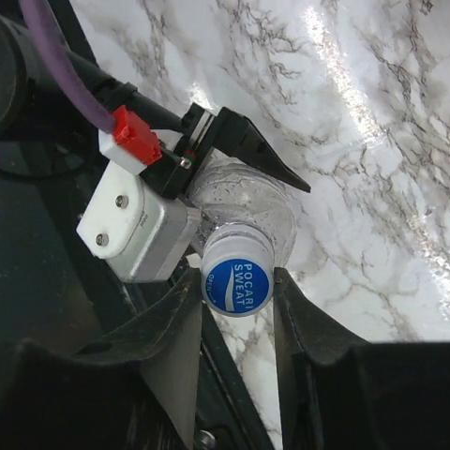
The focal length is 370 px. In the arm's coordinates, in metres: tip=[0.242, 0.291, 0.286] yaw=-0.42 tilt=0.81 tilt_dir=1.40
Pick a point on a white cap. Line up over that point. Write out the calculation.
White cap: at (236, 269)
Spot straight below the gripper: (239, 275)
Offset right in the picture ≈ 0.002 m
Offset up in the picture ≈ 0.004 m
Picture right, in the arm's axes = (cos(yaw), sin(yaw)) = (cos(-0.42), sin(-0.42)) = (0.913, -0.408)
Picture up, in the arm's axes = (-sin(yaw), cos(yaw)) = (0.408, 0.913)
Move = offset right × picture right + offset up × picture up = 0.002 × (0.913, -0.408) + 0.004 × (0.408, 0.913) = (0.003, 0.003) m
Target = tip + move = (0.242, 0.291) + (0.003, 0.003) = (0.245, 0.294) m
Length of the move = √(0.003² + 0.003²) = 0.004 m
Lined up already (within 0.02 m)? 0.004 < 0.02, so yes
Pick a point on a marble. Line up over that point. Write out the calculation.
Marble: at (369, 93)
Spot straight below the gripper: (239, 275)
Offset right in the picture ≈ 0.060 m
Offset up in the picture ≈ 0.135 m
Picture right, in the arm's axes = (cos(yaw), sin(yaw)) = (cos(-0.42), sin(-0.42)) = (0.913, -0.408)
Picture up, in the arm's axes = (-sin(yaw), cos(yaw)) = (0.408, 0.913)
Move = offset right × picture right + offset up × picture up = 0.060 × (0.913, -0.408) + 0.135 × (0.408, 0.913) = (0.110, 0.099) m
Target = tip + move = (0.242, 0.291) + (0.110, 0.099) = (0.352, 0.390) m
Length of the move = √(0.110² + 0.099²) = 0.148 m
Lined up already (within 0.02 m)? 0.148 ≥ 0.02, so no
